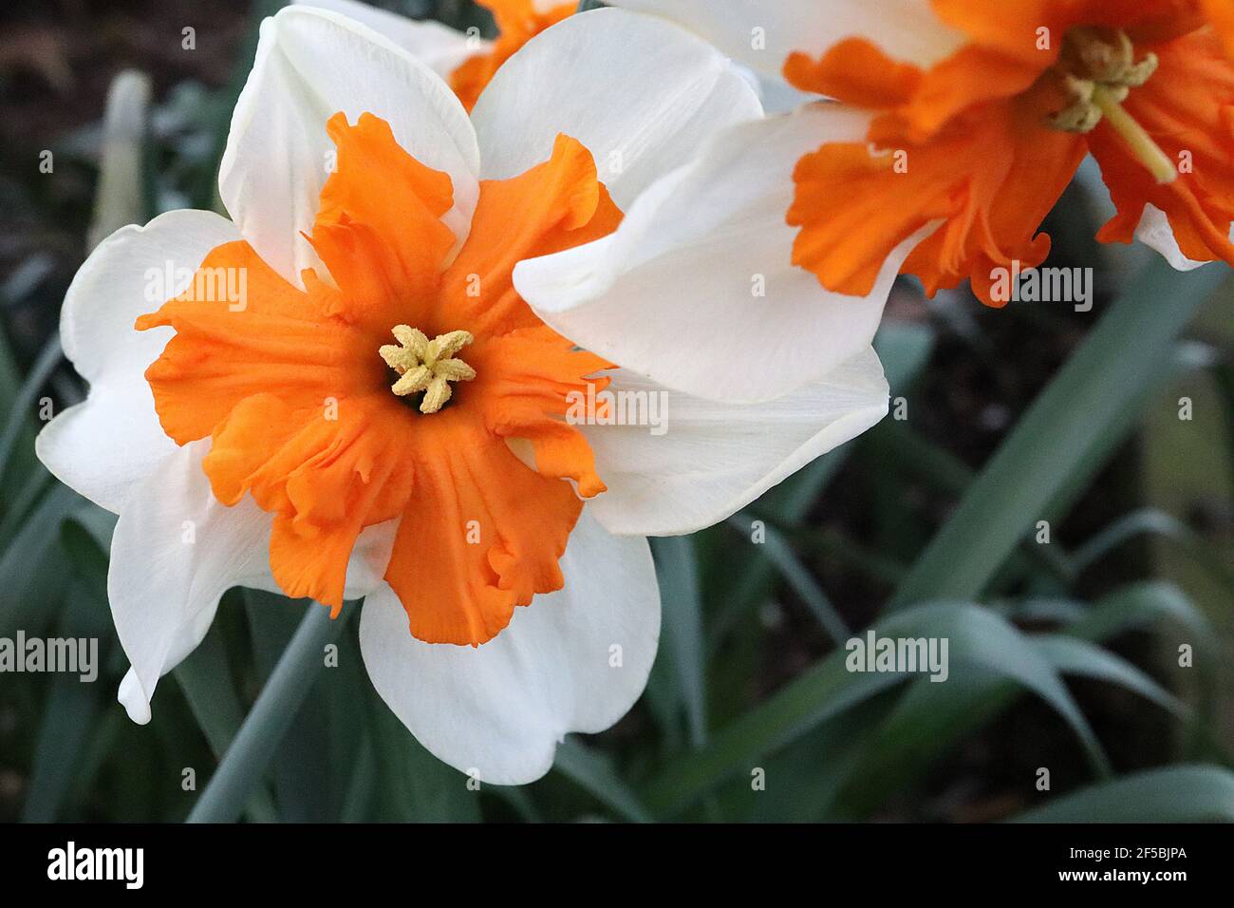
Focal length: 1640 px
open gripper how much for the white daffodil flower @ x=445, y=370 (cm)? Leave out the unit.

8.3

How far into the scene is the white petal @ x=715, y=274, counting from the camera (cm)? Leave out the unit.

14.6

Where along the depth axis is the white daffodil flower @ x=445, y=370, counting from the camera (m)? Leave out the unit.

0.168

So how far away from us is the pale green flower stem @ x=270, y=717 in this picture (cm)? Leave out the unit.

17.7

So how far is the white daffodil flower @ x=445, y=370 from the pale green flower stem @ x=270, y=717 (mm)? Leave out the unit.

43

